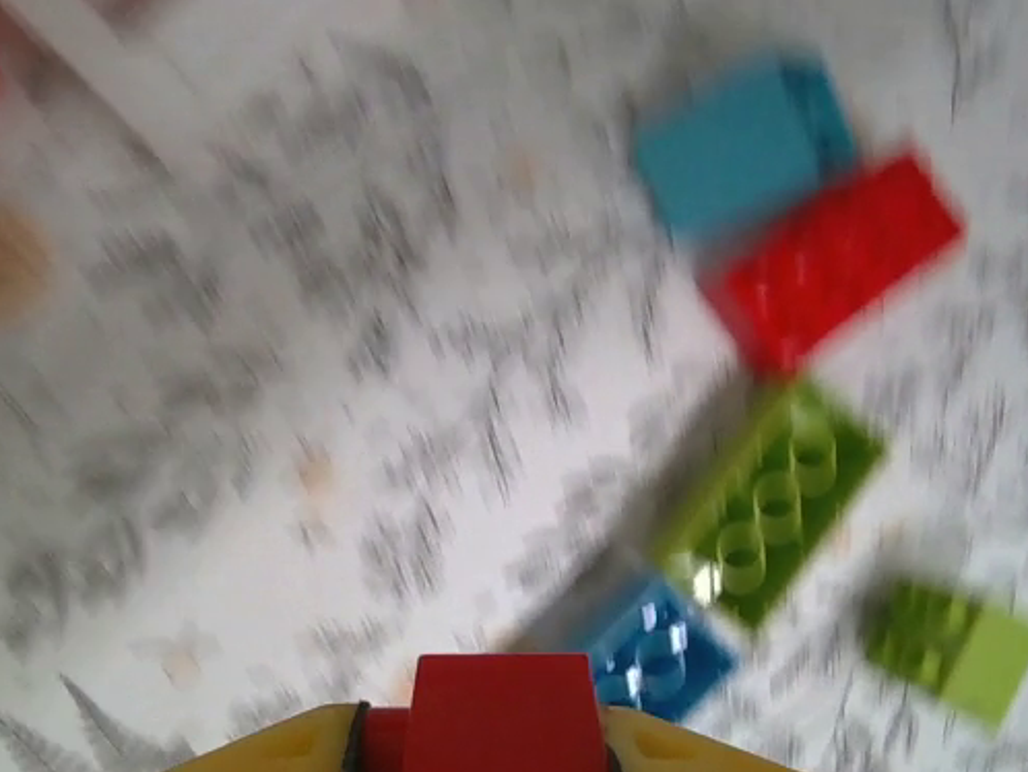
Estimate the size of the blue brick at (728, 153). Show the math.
Actual size: about 5.6 cm
Edges: (650, 193), (837, 99)
Apparent size = sqrt((837 - 650)^2 + (193 - 99)^2) = 209 px
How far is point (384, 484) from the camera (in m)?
0.218
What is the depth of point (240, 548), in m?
0.215
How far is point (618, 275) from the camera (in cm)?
22.2
